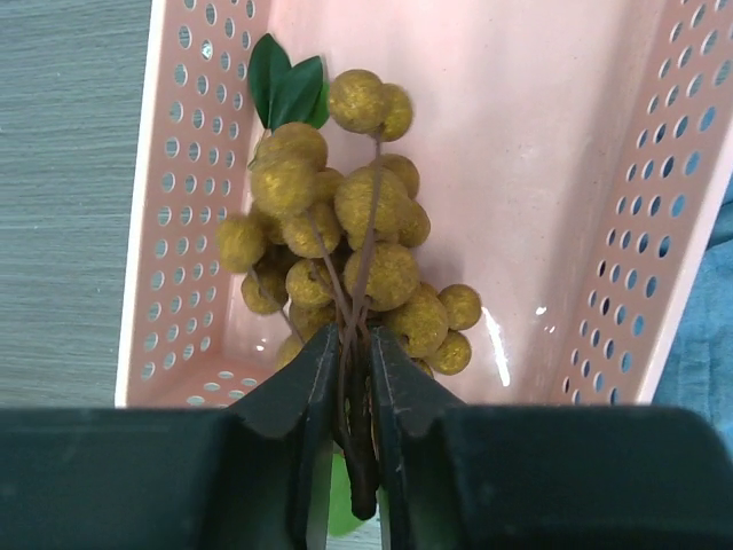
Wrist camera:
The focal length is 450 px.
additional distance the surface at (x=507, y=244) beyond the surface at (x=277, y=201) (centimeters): 8.8
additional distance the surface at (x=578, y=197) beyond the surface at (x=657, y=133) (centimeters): 4.9
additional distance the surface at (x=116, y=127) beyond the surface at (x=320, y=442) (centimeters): 19.1
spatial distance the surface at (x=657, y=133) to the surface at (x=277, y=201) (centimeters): 14.9
